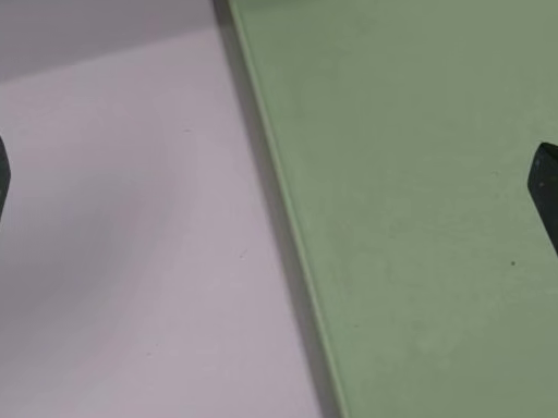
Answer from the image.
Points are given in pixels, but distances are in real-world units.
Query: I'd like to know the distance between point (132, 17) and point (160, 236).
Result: 10.5 centimeters
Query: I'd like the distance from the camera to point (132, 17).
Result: 32.4 centimeters
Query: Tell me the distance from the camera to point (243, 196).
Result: 31.2 centimeters
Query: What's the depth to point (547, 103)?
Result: 32.4 centimeters
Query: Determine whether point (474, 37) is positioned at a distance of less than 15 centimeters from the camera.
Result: nope
